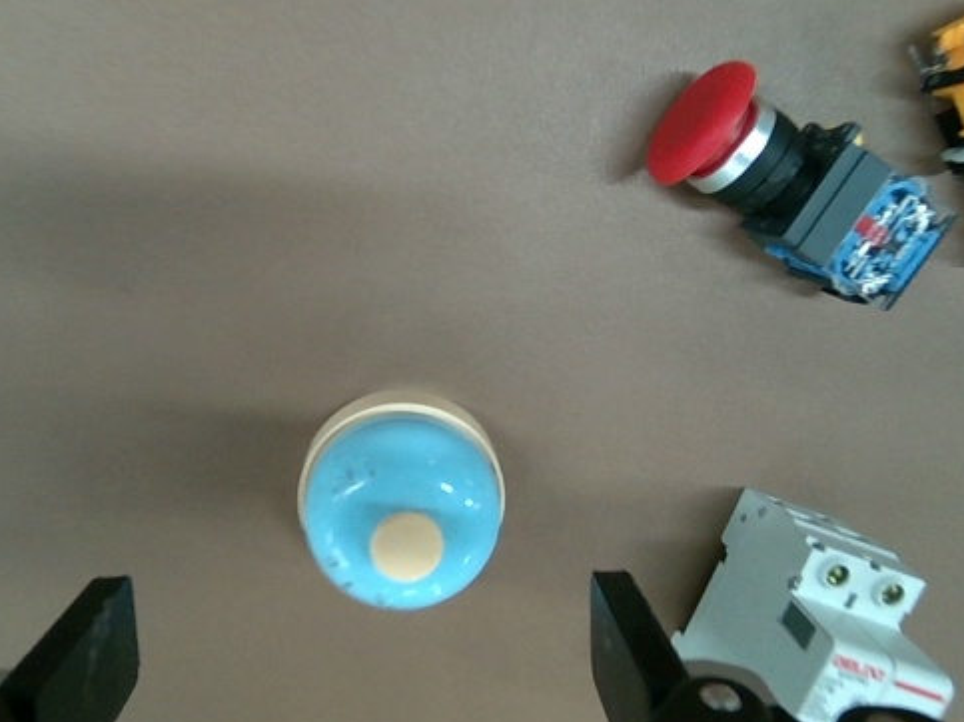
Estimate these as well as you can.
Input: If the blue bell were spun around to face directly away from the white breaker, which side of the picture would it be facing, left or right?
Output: Left
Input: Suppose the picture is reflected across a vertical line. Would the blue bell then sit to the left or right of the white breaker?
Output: Right
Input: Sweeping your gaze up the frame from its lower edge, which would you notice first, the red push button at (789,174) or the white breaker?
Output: The white breaker
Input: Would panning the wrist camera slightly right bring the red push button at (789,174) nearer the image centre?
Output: Yes
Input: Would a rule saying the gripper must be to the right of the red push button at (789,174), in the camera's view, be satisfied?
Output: No
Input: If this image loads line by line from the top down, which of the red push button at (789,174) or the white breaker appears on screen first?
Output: The red push button
